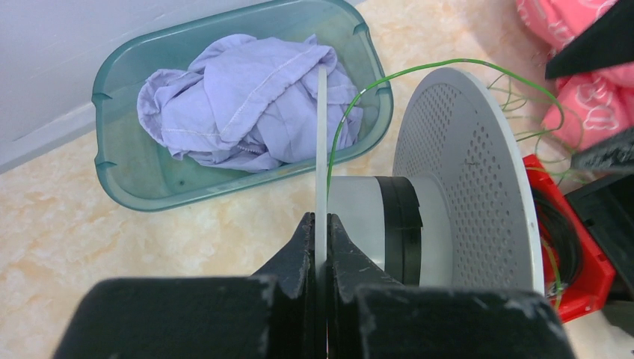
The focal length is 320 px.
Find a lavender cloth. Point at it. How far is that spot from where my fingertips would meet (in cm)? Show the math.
Where the fingertips would meet: at (322, 221), depth ≈ 14.9 cm
Lavender cloth: at (227, 111), depth ≈ 39.2 cm
Forward = object depth - fingertip depth = 39.2 - 14.9 = 24.3 cm
Right of the fingertips ≈ -11.5 cm
Down from the fingertips ≈ -10.2 cm
Straight-line distance = √(forward² + right² + down²) = √(24.3² + (-11.5)² + (-10.2)²) = 28.8 cm
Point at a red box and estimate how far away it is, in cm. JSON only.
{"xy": [584, 297], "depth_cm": 34.4}
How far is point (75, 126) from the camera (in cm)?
49.9
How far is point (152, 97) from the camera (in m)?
0.431
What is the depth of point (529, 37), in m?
0.496
